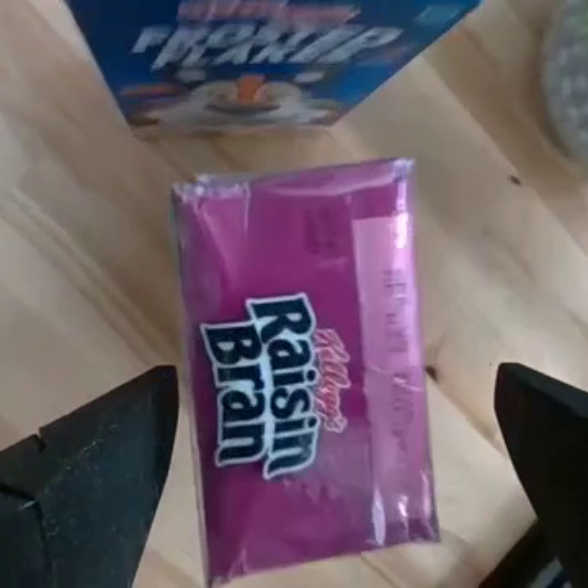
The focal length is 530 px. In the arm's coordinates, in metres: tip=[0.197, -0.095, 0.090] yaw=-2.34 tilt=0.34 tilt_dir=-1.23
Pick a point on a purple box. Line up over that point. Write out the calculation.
Purple box: pixel (307, 368)
Going straight down, the gripper lands at: (344, 385)
Offset right in the picture ≈ -0.011 m
Offset up in the picture ≈ 0.007 m
Picture right, in the arm's axes = (cos(yaw), sin(yaw)) = (cos(-2.34), sin(-2.34)) = (-0.696, -0.718)
Picture up, in the arm's axes = (-sin(yaw), cos(yaw)) = (0.718, -0.696)
Move = offset right × picture right + offset up × picture up = -0.011 × (-0.696, -0.718) + 0.007 × (0.718, -0.696) = (0.013, 0.003) m
New position = tip + move = (0.197, -0.095) + (0.013, 0.003) = (0.210, -0.092) m
Distance to move = √(0.013² + 0.003²) = 0.013 m
Lined up before moving (within 0.02 m)? 0.013 < 0.02, so yes
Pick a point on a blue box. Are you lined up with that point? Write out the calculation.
Blue box: pixel (252, 51)
Going straight down, the gripper lands at: (344, 385)
Offset right in the picture ≈ -0.018 m
Offset up in the picture ≈ 0.069 m
Picture right, in the arm's axes = (cos(yaw), sin(yaw)) = (cos(-2.34), sin(-2.34)) = (-0.696, -0.718)
Picture up, in the arm's axes = (-sin(yaw), cos(yaw)) = (0.718, -0.696)
Move = offset right × picture right + offset up × picture up = -0.018 × (-0.696, -0.718) + 0.069 × (0.718, -0.696) = (0.062, -0.035) m
New position = tip + move = (0.197, -0.095) + (0.062, -0.035) = (0.259, -0.130) m
Distance to move = √(0.062² + (-0.035)²) = 0.071 m
Lined up (within 0.02 m)? 0.071 ≥ 0.02, so no
